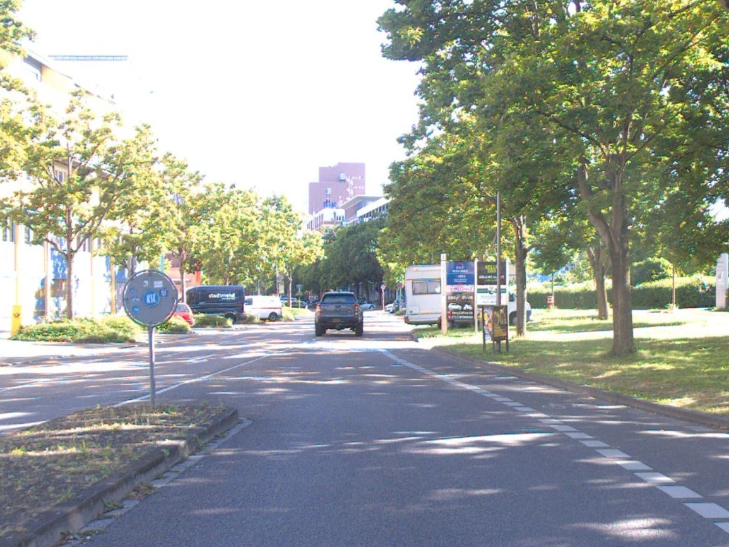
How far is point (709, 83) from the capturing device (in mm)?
29000

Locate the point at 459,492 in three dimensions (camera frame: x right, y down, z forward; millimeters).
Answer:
(753, 1662, 8047)

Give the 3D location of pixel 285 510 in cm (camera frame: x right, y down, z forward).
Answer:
(-57, 164, 745)

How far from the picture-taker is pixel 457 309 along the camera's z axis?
4144cm

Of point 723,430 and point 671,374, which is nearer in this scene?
point 723,430

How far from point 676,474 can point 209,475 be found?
4123 mm

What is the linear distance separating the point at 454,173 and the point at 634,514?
26683 millimetres

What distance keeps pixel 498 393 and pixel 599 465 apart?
24.4 feet

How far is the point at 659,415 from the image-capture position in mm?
13607

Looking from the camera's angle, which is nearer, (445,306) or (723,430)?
(723,430)

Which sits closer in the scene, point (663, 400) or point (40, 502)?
point (40, 502)

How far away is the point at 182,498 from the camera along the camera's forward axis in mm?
7989

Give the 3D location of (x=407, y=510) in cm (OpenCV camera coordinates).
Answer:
(31, 165, 746)

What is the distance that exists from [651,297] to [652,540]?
6239cm

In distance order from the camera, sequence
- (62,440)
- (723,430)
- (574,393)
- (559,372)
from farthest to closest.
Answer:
1. (559,372)
2. (574,393)
3. (723,430)
4. (62,440)

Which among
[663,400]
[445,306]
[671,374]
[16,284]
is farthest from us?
[16,284]

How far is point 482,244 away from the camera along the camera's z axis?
42.6m

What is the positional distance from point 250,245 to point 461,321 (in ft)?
95.0

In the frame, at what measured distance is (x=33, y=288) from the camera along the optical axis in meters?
56.8

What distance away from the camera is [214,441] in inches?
434

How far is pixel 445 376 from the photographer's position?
20.9 metres

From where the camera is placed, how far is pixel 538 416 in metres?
13.6

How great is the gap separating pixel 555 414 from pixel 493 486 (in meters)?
5.72
